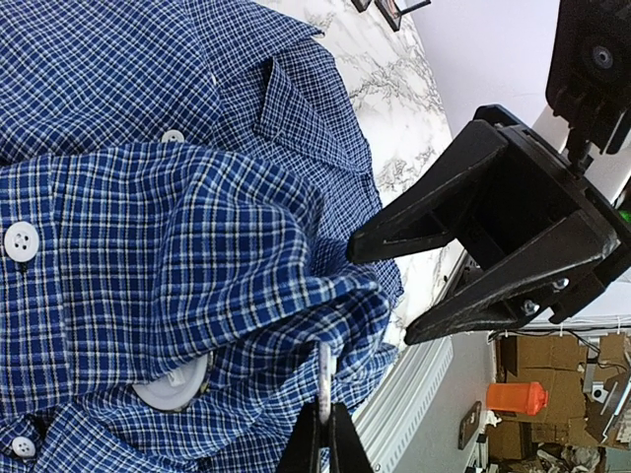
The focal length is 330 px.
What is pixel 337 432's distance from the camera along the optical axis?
0.073 meters

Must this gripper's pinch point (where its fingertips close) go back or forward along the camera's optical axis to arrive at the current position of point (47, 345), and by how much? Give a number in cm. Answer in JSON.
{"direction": "back", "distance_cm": 2.0}

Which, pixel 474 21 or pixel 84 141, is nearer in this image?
pixel 84 141

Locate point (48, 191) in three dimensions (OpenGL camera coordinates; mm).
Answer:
(-91, 17, -84)

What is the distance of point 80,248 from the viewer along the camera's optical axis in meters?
0.093

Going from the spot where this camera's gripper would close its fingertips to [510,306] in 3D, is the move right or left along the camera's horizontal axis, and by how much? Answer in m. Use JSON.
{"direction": "right", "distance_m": 0.085}

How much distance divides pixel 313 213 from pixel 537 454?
3425mm

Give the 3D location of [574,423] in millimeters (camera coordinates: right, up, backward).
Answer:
(2093, -1497, -1928)

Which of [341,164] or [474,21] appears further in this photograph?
[474,21]

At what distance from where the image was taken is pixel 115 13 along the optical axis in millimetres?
135

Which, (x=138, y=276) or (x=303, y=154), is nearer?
(x=138, y=276)

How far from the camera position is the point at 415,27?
2.085 ft

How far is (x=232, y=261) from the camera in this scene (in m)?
0.101

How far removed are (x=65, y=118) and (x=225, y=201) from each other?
99 mm

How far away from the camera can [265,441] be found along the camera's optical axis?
0.171 meters

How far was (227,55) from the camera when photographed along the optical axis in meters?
0.209

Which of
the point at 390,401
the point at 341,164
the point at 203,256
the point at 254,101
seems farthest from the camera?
the point at 390,401

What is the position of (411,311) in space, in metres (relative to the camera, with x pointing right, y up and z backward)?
(0.117, -0.090, -0.416)

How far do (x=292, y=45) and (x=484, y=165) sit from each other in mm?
217

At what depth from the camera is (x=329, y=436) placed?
7.5 centimetres

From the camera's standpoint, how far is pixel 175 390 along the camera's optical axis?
0.319ft

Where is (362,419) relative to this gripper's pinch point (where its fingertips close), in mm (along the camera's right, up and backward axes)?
(41, -132, -221)

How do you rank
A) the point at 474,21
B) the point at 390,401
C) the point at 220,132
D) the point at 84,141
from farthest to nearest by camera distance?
the point at 474,21 → the point at 390,401 → the point at 220,132 → the point at 84,141

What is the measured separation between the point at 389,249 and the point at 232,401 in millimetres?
93

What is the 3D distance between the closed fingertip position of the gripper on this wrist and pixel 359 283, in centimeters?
4.3

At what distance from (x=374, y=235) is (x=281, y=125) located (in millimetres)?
177

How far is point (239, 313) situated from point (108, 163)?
7.7 centimetres
